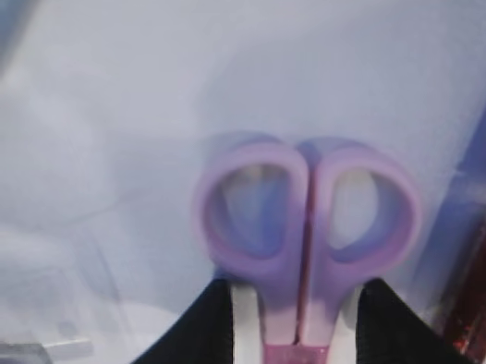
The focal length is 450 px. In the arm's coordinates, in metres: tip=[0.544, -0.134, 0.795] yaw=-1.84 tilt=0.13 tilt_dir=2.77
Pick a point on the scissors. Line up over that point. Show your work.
Scissors: at (300, 224)
Where the gripper would land: (293, 291)
Gap right in the picture ≈ 0.002 m
Gap up in the picture ≈ 0.024 m
Picture right, in the arm's axes = (cos(yaw), sin(yaw)) = (cos(-1.84), sin(-1.84)) = (-0.266, -0.964)
Picture up, in the arm's axes = (-sin(yaw), cos(yaw)) = (0.964, -0.266)
Move = gap right · picture right + gap up · picture up = 0.002 · (-0.266, -0.964) + 0.024 · (0.964, -0.266) = (0.023, -0.008) m
Target = tip + move = (0.544, -0.134) + (0.023, -0.008) = (0.567, -0.142) m
Distance to move = √(0.023² + (-0.008)²) = 0.024 m
Lined up before moving (within 0.02 m)? 0.024 ≥ 0.02, so no
